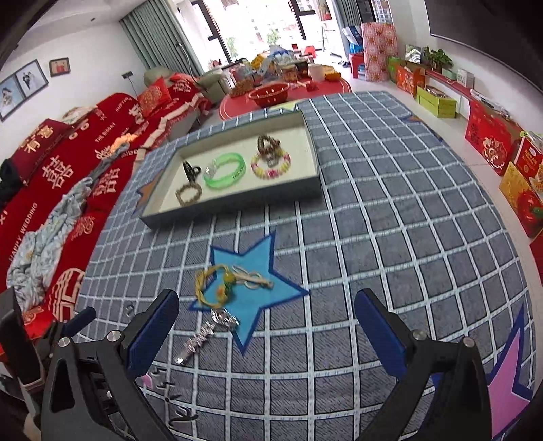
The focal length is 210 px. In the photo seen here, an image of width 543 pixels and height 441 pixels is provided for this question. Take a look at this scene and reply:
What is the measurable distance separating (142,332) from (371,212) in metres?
0.238

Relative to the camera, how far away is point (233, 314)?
0.203 meters

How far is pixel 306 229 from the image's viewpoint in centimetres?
23.5

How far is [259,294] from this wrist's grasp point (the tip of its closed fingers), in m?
0.084

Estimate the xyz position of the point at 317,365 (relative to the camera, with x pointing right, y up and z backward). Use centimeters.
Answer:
(4.5, -11.6, -15.1)

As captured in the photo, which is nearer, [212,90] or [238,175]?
[238,175]

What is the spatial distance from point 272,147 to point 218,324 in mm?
262

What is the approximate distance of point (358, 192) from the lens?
0.790ft

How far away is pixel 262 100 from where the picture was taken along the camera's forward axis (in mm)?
714

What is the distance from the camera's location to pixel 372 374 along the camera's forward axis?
13.0 cm

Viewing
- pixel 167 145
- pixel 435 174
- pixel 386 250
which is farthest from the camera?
pixel 167 145

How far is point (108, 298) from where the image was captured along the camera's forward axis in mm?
275

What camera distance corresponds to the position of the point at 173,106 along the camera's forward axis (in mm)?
1535

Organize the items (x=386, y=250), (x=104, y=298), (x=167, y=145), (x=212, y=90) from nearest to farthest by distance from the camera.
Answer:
(x=386, y=250) → (x=104, y=298) → (x=167, y=145) → (x=212, y=90)

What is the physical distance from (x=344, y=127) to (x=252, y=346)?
37.7 cm

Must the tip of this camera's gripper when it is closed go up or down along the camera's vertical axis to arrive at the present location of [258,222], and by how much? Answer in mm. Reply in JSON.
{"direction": "up", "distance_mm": 48}

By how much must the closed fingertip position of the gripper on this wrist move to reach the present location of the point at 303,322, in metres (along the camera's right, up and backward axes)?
(0.034, -0.048, -0.049)

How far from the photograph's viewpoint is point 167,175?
0.390m

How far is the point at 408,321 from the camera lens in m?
0.144

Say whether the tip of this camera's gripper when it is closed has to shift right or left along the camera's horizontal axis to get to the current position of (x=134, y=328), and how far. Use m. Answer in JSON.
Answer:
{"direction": "left", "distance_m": 0.055}

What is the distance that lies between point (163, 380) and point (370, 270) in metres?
0.258

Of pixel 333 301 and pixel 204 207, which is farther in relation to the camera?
pixel 204 207

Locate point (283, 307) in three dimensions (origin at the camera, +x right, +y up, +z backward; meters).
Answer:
(0.017, -0.074, -0.193)

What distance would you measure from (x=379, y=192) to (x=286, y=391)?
0.799 ft

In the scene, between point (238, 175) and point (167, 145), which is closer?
point (238, 175)

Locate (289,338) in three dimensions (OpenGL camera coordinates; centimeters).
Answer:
(2.2, -9.8, -17.4)

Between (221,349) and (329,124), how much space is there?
404 mm
